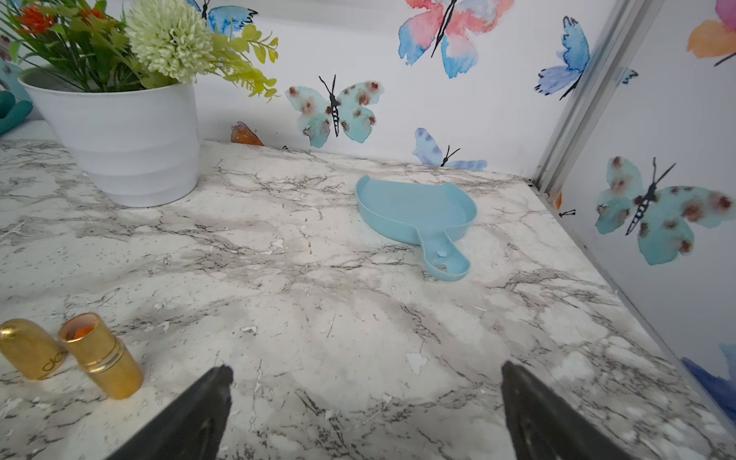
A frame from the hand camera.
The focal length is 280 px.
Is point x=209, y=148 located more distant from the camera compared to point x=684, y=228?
yep
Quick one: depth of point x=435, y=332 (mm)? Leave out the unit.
229
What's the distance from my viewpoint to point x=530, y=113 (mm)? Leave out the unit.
445
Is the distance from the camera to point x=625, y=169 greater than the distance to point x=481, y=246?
yep
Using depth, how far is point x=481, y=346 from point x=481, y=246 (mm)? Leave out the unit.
120
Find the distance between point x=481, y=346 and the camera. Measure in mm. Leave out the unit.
225
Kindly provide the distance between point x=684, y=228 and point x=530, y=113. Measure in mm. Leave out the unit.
231
